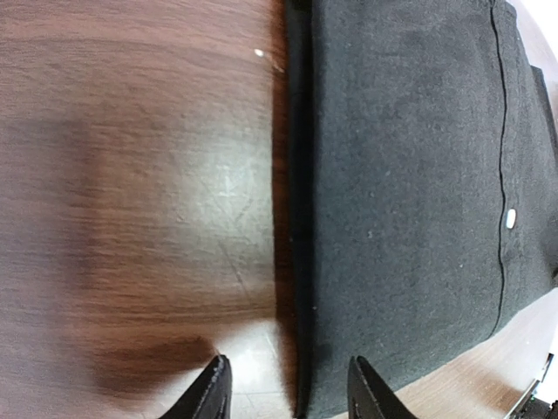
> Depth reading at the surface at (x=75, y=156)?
About 0.073 m
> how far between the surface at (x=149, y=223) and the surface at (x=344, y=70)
About 0.090 m
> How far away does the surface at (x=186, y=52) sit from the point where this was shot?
About 0.085 m
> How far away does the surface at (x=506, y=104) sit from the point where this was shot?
About 0.168 m
